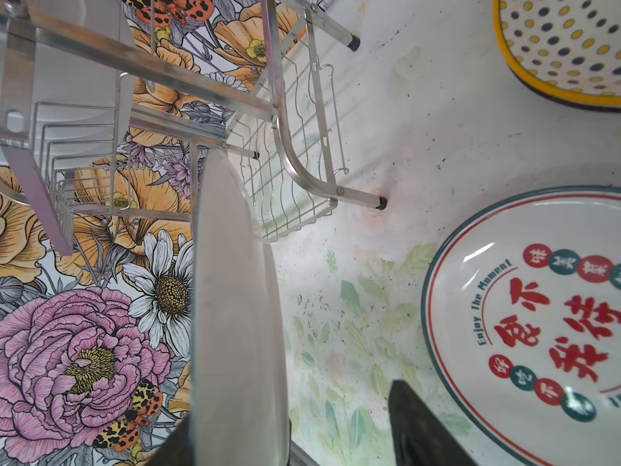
Q1. which is deeper the point at (471, 376) or the point at (52, 368)
A1. The point at (52, 368).

Q2. Check which of the point at (464, 231) and the point at (282, 275) is farther from the camera.
A2. The point at (282, 275).

Q3. Does the point at (237, 446) or the point at (566, 432) sit farther from the camera?
A3. The point at (566, 432).

Q4. Work out how far the point at (471, 376) is from the point at (566, 432).
A4. 67 mm.

Q5. What's the range from the camera to the point at (294, 372)?
A5. 466 mm.

